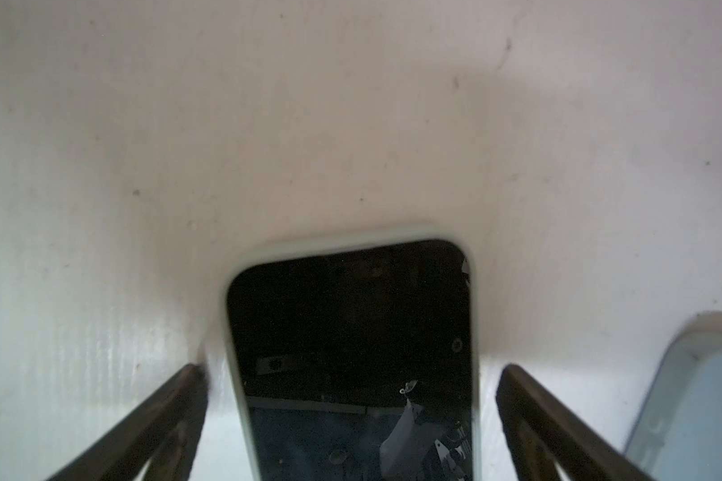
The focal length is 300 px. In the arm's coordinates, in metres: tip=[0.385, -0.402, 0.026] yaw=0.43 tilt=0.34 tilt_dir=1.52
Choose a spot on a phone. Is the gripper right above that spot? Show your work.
Phone: pixel (352, 340)
Where the gripper would land: (352, 381)
Gap right in the picture ≈ 0.000 m
Gap up in the picture ≈ 0.014 m
Picture right, in the arm's axes = (cos(yaw), sin(yaw)) = (cos(0.43), sin(0.43)) = (0.909, 0.417)
Picture up, in the arm's axes = (-sin(yaw), cos(yaw)) = (-0.417, 0.909)
Move = gap right * picture right + gap up * picture up = 0.000 * (0.909, 0.417) + 0.014 * (-0.417, 0.909) = (-0.006, 0.013) m
New position = tip + move = (0.385, -0.402) + (-0.006, 0.013) = (0.379, -0.389) m
Distance to move = sqrt((-0.006)^2 + 0.013^2) = 0.014 m
Lined up (within 0.02 m)? 0.014 < 0.02, so yes
